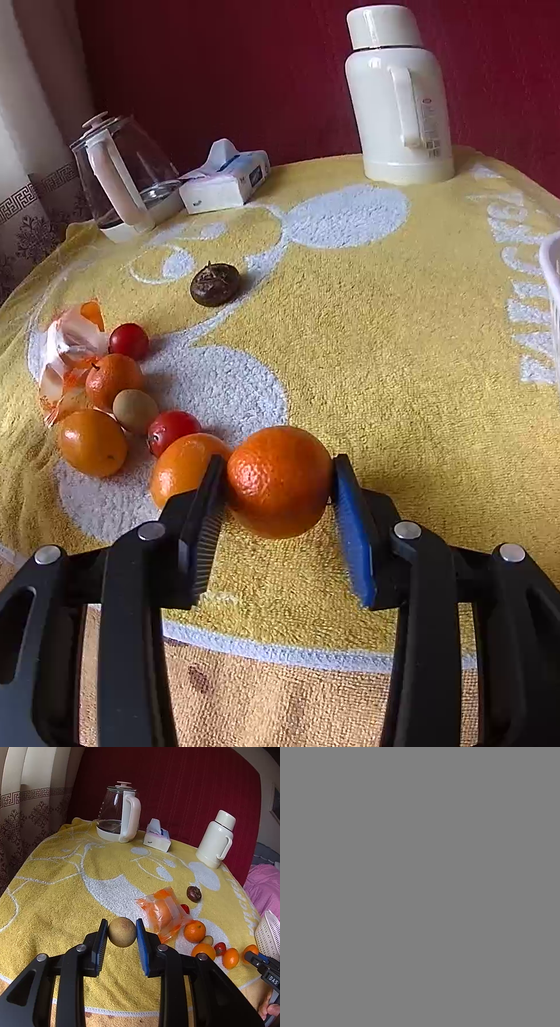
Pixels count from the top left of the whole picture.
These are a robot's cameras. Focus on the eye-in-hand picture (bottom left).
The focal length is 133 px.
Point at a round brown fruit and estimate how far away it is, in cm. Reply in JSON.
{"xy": [122, 934], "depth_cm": 10.9}
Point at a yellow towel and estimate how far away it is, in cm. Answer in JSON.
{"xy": [58, 880], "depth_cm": 24.7}
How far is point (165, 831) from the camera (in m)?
0.483
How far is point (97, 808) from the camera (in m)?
0.858
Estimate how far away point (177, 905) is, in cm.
19.1
